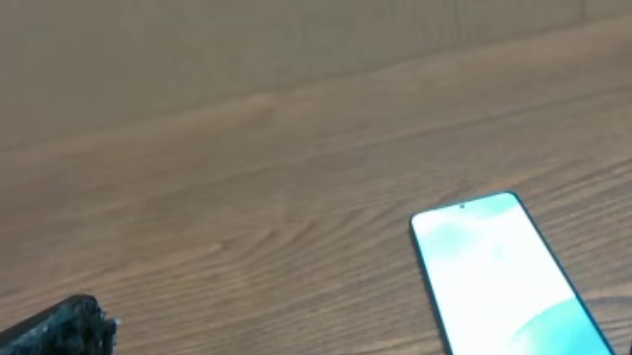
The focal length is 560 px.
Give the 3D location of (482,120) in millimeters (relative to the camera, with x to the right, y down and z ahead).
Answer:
(145, -50, 470)

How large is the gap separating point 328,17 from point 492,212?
32.1 centimetres

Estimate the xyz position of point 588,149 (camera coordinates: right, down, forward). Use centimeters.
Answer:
(20.6, -2.1, 39.9)

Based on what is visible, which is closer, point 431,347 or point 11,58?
point 431,347

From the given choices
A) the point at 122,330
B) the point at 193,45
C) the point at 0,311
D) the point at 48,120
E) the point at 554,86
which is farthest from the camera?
the point at 48,120

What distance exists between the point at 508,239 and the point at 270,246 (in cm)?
16.3

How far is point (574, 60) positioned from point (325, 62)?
264 millimetres

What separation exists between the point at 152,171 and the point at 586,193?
376mm

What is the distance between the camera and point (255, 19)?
0.589m

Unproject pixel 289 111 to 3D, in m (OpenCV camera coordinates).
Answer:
(-0.026, -0.068, 0.573)

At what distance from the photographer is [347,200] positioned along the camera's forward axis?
1.382ft

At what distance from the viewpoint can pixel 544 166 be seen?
0.395m

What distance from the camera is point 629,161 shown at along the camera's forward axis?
0.376 meters

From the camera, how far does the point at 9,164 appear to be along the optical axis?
2.044 ft

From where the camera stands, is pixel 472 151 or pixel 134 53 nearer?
pixel 472 151

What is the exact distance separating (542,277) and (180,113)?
0.447m

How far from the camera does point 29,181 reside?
579mm

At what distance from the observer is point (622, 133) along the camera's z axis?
0.404 meters

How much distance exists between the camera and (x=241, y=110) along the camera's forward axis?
0.603 meters

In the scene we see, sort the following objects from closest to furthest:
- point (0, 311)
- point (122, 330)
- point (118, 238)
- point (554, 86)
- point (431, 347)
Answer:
point (431, 347), point (122, 330), point (0, 311), point (118, 238), point (554, 86)

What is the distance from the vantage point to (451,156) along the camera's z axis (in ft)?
1.435

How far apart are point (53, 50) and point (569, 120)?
1.696 ft
